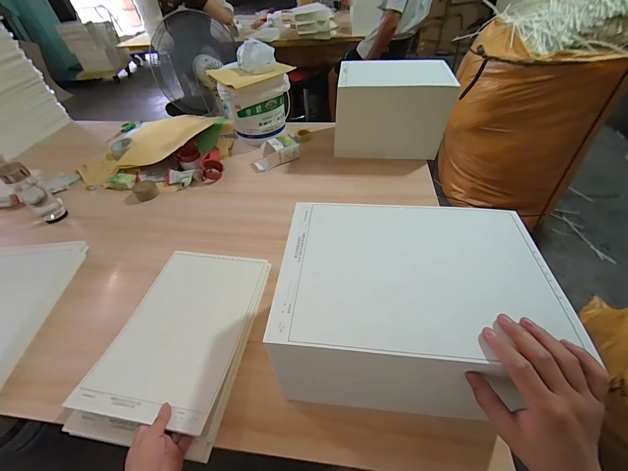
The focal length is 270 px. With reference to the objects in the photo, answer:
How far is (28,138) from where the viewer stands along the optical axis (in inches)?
46.04

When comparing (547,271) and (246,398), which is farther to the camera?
(246,398)

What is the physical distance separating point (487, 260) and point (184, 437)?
56.3 cm

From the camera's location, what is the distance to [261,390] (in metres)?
0.52

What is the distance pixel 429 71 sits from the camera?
917mm

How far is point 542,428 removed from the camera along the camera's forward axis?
27.0 cm

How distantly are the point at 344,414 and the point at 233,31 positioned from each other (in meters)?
2.60

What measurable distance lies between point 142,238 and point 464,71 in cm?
176.6

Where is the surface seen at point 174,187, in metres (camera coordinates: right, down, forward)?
(-0.484, -0.167, 0.950)

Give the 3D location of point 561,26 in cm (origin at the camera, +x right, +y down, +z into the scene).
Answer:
(113.0, -95.2, 124.8)

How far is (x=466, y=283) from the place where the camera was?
0.43 m

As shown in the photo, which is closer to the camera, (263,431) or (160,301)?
(263,431)

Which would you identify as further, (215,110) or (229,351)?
(215,110)

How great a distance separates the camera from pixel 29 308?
638 millimetres

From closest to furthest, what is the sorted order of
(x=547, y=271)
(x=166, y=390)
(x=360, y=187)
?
(x=547, y=271) → (x=166, y=390) → (x=360, y=187)

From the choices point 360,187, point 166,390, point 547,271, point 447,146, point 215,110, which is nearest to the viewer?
point 547,271

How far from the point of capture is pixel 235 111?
1.04 m

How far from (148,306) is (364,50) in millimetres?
2129

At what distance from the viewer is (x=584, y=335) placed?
30.3cm

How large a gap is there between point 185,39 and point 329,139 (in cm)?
164.7

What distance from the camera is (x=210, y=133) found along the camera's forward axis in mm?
1165

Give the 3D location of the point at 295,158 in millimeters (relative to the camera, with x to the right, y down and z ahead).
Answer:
(-70, -287, 1015)

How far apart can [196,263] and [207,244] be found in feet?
0.28
